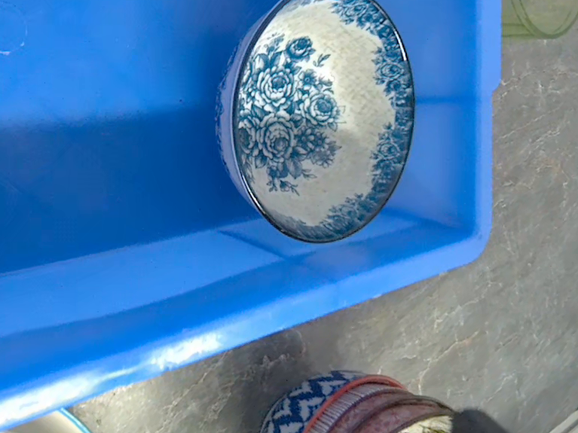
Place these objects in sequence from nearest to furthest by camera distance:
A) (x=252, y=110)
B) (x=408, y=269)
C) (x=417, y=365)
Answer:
1. (x=408, y=269)
2. (x=252, y=110)
3. (x=417, y=365)

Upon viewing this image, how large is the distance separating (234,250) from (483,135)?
132mm

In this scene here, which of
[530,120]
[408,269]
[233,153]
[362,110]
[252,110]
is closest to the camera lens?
[233,153]

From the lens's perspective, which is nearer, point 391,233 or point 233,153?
point 233,153

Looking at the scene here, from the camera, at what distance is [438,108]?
279mm

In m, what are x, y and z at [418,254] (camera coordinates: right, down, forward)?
(0.056, 0.014, 0.254)

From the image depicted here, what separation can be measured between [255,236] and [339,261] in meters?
0.049

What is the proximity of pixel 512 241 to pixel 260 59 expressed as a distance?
1.074ft

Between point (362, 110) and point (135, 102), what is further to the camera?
point (362, 110)

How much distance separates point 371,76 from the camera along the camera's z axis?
0.287 m

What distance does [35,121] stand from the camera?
21.3 centimetres

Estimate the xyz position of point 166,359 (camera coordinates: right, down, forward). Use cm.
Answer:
(-4.2, 4.4, 17.2)

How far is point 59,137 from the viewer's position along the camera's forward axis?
0.727 ft

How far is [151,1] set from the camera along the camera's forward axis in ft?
0.788

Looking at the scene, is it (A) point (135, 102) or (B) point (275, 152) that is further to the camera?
(B) point (275, 152)

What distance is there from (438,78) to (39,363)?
22.4 cm

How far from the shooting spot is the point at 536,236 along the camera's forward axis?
53.1cm

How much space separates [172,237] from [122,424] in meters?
0.098

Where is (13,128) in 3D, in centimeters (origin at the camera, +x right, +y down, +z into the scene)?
(-12.4, -3.7, 20.7)

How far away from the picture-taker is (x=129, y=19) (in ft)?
0.769

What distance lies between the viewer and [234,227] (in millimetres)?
290

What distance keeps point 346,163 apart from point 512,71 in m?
0.245

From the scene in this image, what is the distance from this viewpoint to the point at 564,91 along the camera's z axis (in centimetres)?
52.9
